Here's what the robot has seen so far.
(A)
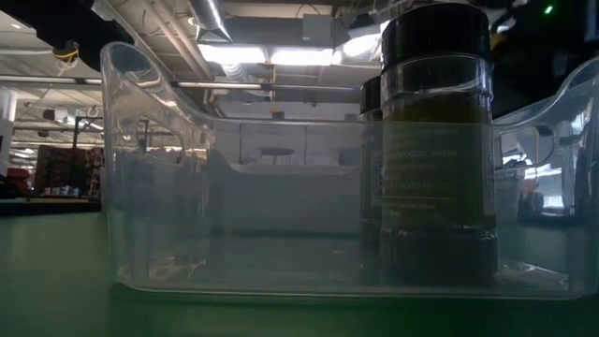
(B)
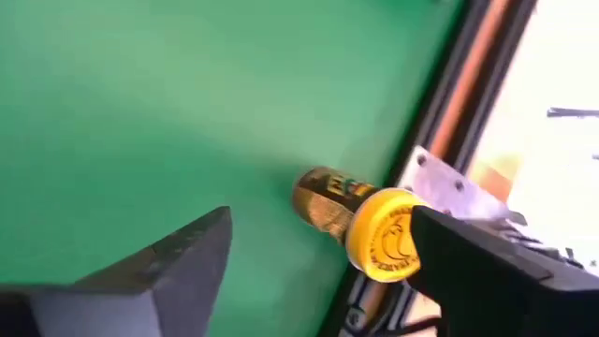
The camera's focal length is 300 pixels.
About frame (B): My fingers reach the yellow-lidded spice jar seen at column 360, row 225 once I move 2 centimeters to the right, 3 centimeters down and 5 centimeters forward.
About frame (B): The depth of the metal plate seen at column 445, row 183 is 26 centimeters.
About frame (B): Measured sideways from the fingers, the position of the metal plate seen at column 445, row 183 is 12 centimeters to the right.
